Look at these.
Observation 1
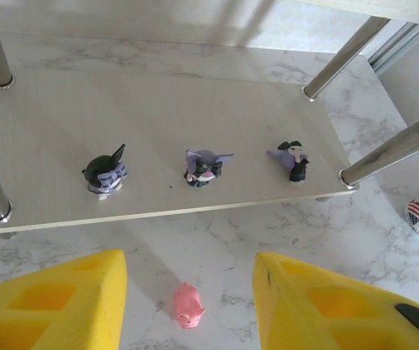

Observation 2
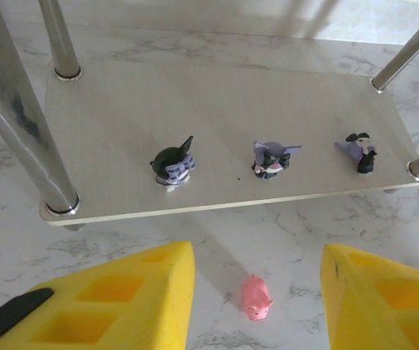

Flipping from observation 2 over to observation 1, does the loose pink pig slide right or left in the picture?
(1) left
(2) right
(1)
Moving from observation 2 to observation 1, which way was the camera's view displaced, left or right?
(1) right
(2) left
(1)
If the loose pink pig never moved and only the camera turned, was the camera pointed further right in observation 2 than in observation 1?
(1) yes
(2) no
(2)
